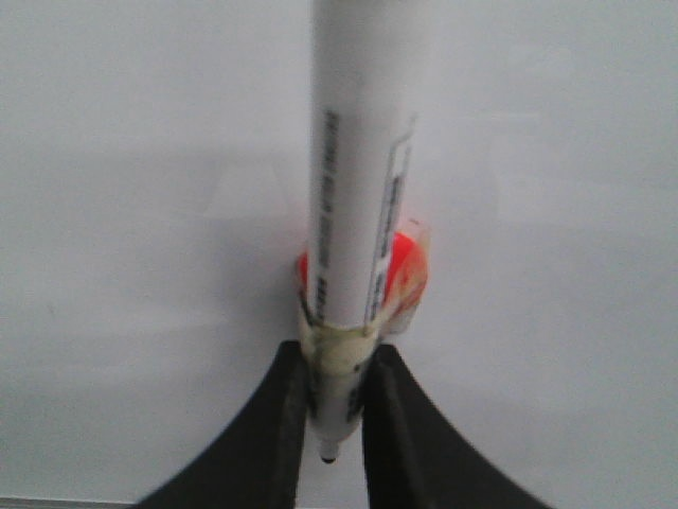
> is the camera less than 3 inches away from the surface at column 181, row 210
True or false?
False
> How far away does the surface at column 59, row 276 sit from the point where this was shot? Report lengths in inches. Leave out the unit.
5.5
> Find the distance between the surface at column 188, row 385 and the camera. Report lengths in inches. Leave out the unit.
6.3
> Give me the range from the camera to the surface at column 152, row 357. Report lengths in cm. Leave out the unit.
15.5
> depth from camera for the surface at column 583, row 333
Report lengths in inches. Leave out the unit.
5.8
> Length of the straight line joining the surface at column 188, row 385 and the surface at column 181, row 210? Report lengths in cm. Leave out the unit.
5.9
